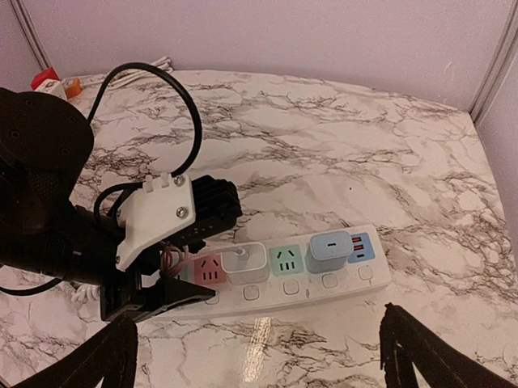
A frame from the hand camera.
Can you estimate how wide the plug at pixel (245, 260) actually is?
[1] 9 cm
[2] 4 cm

2

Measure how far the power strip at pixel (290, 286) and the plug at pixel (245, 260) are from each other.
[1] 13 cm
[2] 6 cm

2

